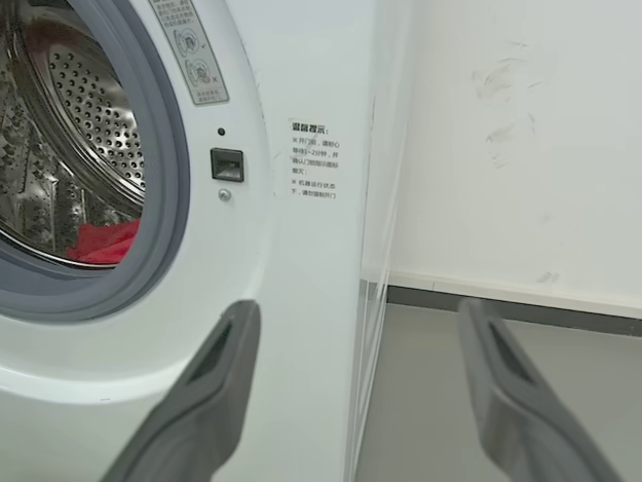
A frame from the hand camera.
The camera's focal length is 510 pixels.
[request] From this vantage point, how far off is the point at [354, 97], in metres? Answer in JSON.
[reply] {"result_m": 0.296}
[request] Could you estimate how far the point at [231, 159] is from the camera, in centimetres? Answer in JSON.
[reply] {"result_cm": 35.1}
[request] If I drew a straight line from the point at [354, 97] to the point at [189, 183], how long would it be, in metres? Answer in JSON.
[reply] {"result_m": 0.142}
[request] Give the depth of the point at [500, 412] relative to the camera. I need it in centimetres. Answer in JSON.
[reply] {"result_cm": 8.2}
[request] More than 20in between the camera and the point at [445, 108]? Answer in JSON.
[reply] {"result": true}
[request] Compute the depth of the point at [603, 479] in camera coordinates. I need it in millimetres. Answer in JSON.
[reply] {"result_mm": 65}
